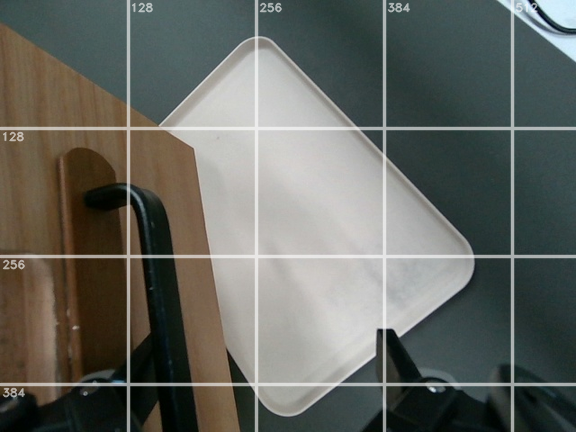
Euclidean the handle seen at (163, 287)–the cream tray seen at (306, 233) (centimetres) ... 27
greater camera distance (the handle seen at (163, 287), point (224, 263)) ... point (224, 263)
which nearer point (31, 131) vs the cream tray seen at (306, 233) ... point (31, 131)
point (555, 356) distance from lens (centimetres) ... 31
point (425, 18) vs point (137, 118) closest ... point (137, 118)
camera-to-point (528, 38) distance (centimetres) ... 35
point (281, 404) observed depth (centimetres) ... 37
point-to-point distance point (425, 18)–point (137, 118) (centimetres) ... 34
